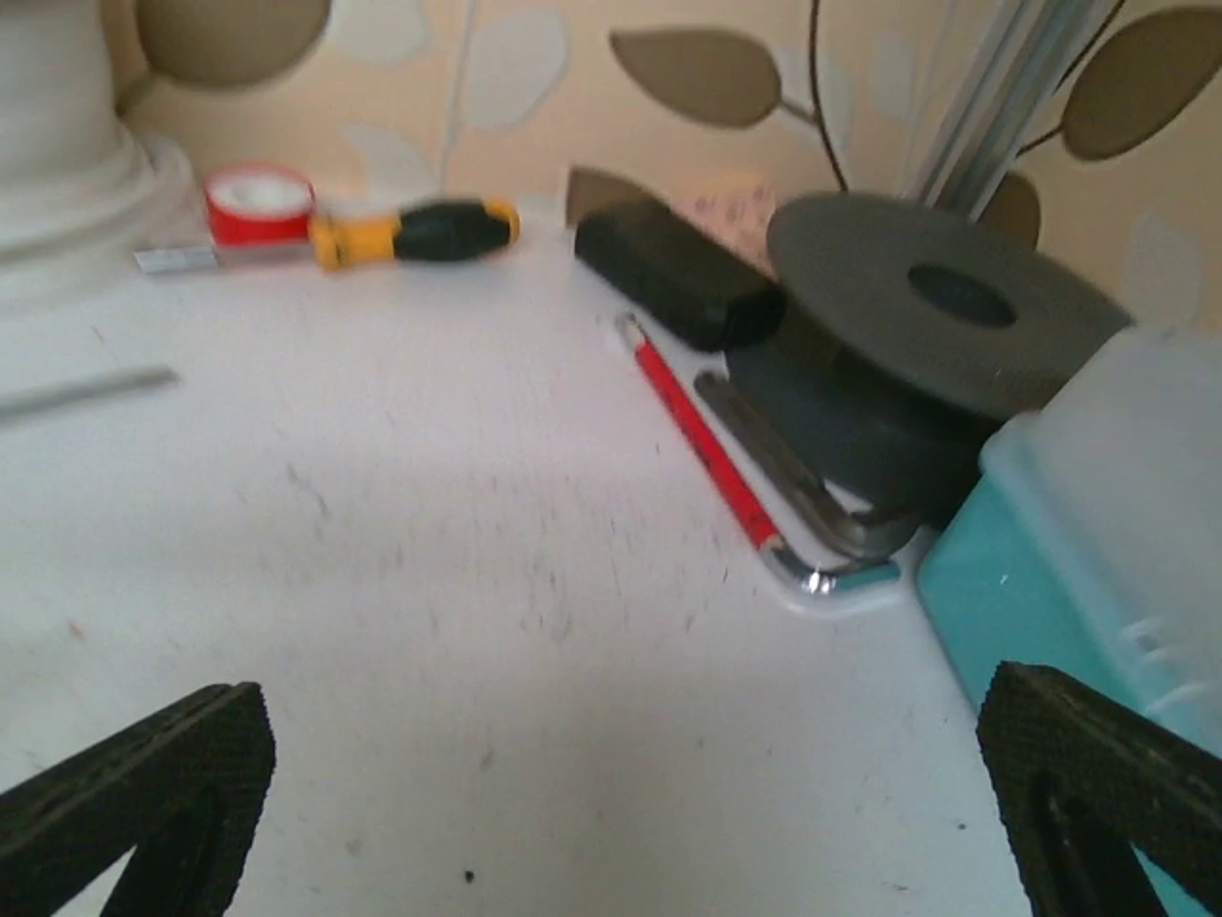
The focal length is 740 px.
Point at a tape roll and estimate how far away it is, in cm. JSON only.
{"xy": [256, 201], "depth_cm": 36.4}
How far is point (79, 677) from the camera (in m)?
0.209
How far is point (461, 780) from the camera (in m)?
0.213
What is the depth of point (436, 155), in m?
0.443
